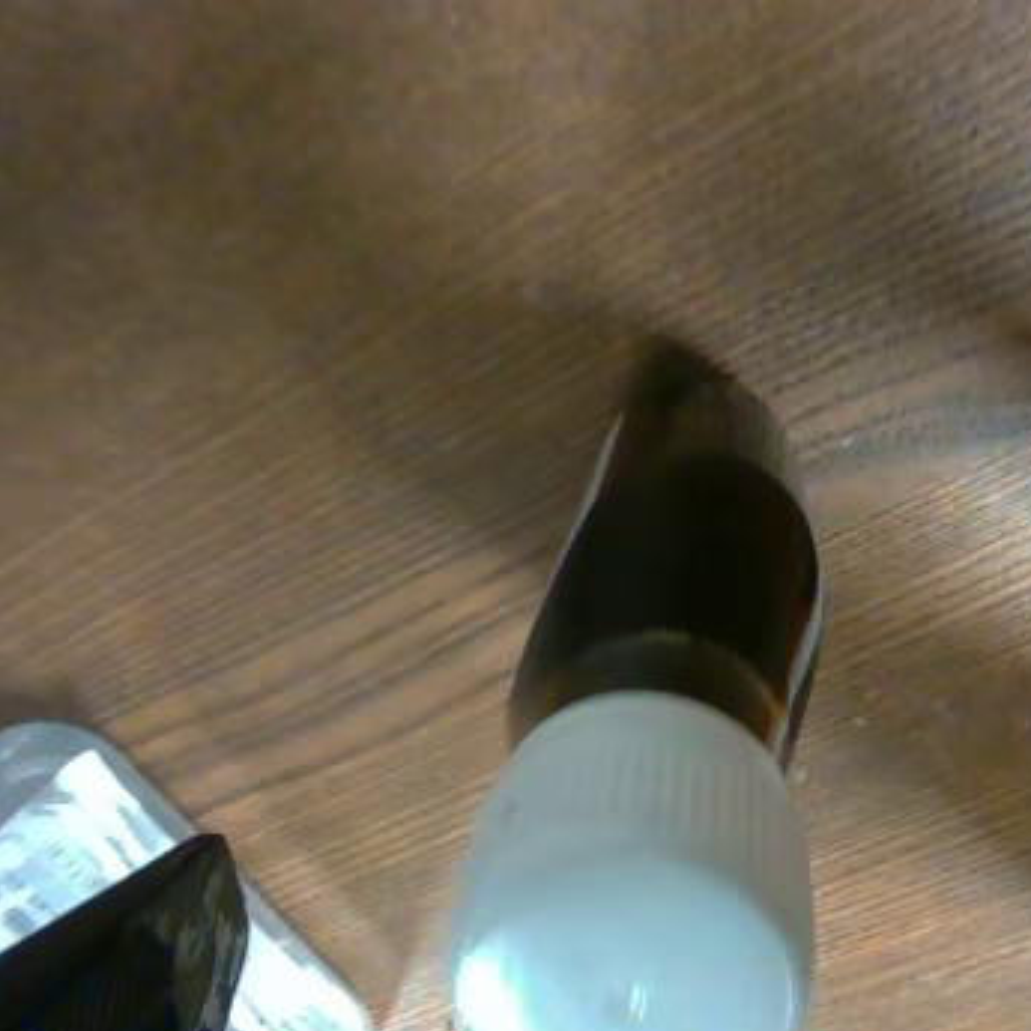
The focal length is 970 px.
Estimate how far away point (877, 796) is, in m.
0.20
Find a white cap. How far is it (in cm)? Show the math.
Location: (632, 969)
Edges: (464, 883), (808, 883)
Size in the image = 808 - 464 = 344 px
Physical size ≈ 2.7 cm
Depth = focal length · physical size / size in the image = 970 · 2.7 / 344 = 7.6 cm
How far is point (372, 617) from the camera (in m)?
0.19
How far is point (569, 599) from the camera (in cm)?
10.5
